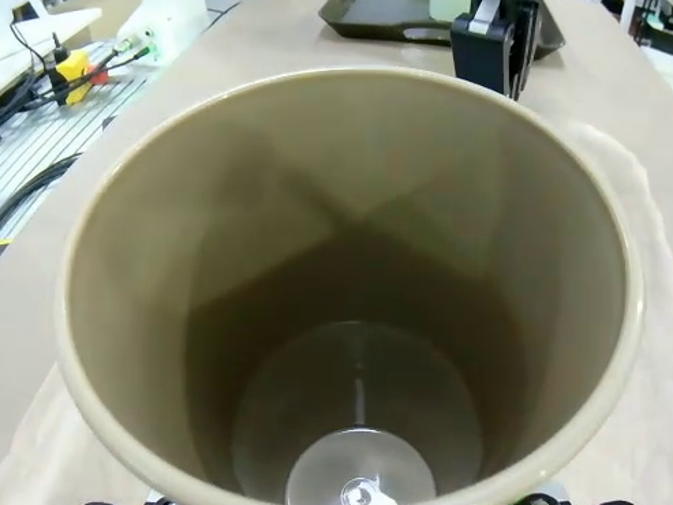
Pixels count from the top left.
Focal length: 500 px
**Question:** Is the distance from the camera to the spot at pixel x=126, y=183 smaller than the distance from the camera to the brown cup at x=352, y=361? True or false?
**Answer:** True.

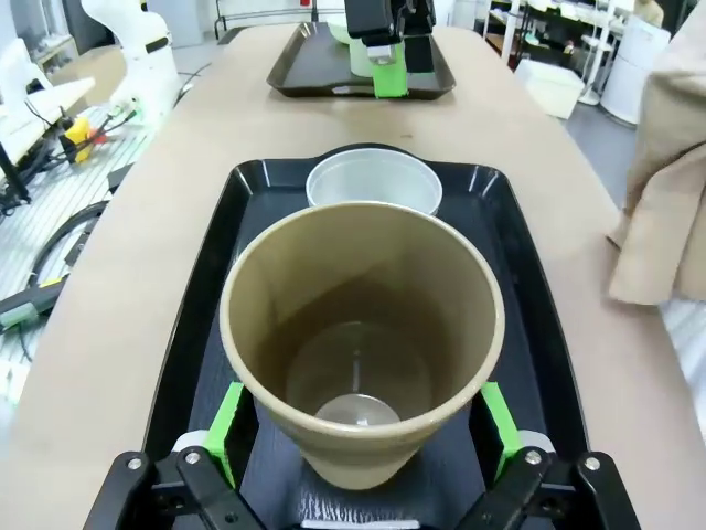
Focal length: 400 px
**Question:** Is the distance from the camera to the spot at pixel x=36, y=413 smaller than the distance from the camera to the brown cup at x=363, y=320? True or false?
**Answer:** False.

